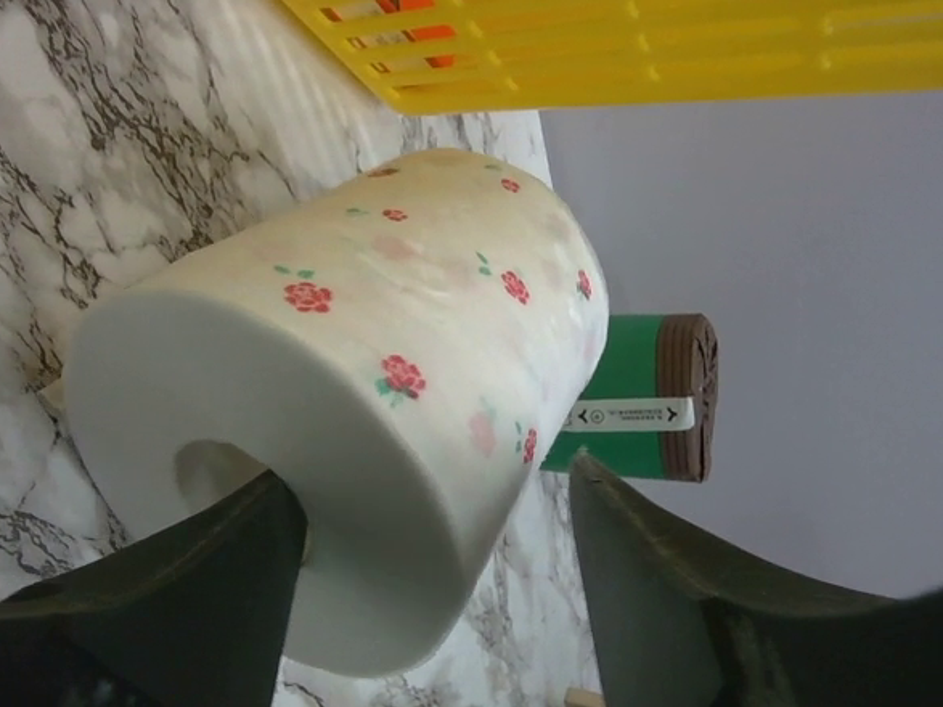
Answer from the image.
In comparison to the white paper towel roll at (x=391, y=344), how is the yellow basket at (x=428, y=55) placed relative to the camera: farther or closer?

farther

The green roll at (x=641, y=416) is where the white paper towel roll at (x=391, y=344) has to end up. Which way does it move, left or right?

right

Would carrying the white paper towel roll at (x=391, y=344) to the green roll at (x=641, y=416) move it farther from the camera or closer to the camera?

farther

